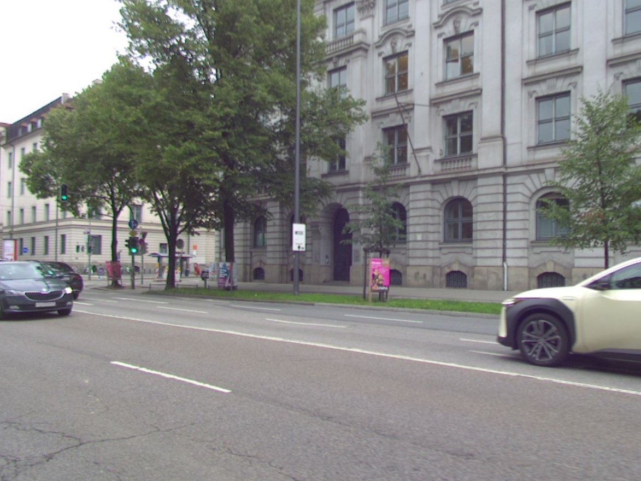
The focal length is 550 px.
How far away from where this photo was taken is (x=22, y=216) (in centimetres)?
7915

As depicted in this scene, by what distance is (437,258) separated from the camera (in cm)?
2936

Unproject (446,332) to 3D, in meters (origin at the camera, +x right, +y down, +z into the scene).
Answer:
(3.17, 2.24, 13.40)

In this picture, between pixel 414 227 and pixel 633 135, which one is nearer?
pixel 633 135

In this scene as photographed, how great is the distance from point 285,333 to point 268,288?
26453 millimetres

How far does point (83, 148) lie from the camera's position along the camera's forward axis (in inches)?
1302

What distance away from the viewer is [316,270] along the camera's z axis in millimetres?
35638

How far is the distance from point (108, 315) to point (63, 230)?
55.4m

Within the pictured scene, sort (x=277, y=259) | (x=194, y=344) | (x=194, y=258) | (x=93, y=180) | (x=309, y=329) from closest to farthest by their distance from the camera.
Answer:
(x=194, y=344), (x=309, y=329), (x=93, y=180), (x=277, y=259), (x=194, y=258)

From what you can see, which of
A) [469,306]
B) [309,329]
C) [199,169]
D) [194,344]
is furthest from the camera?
[199,169]

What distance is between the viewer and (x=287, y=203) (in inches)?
1222

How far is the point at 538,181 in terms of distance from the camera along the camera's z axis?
25.5 m

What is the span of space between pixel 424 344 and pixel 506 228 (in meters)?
17.7

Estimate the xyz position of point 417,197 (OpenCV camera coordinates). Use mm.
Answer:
(5425, -2352, 30112)

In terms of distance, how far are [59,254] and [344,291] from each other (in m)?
48.0

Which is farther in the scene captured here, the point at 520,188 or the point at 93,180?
the point at 93,180

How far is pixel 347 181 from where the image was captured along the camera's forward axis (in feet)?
111

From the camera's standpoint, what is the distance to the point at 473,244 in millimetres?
27844

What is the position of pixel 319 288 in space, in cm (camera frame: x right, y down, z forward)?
(0, 303, 3525)

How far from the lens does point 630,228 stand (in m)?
14.6

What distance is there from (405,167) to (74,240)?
48.3 m

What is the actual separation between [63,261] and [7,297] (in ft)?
192

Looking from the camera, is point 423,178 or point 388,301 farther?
point 423,178
